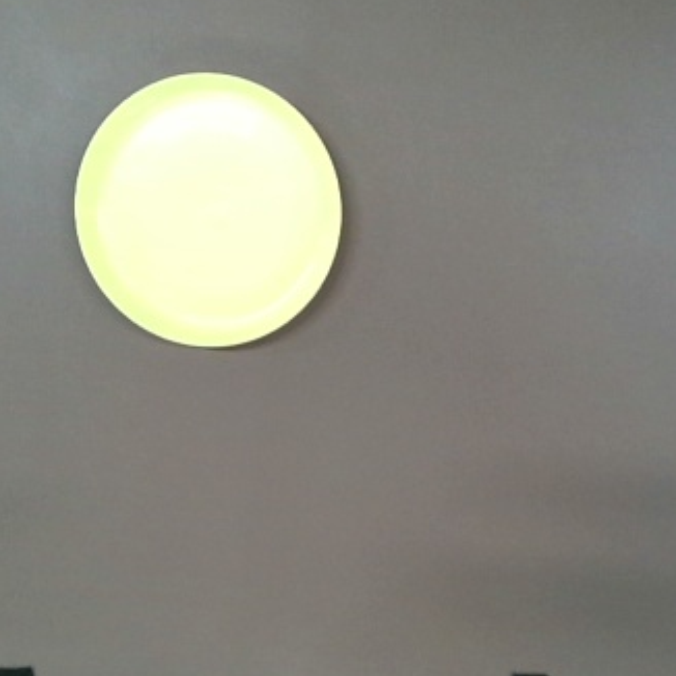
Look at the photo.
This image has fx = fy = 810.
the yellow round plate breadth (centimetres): 18.7
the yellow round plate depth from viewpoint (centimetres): 56.9
